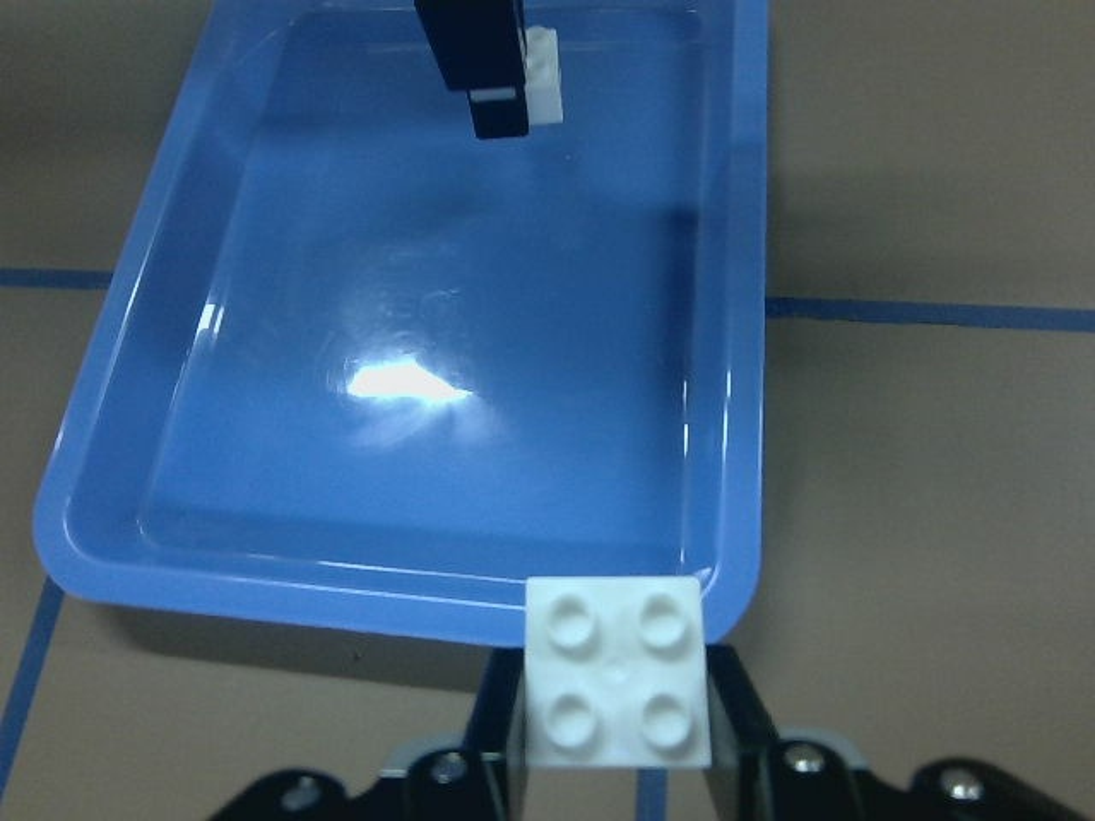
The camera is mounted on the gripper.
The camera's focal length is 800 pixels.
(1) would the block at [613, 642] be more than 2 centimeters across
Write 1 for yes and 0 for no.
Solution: 1
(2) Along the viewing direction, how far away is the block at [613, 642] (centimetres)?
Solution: 14.7 centimeters
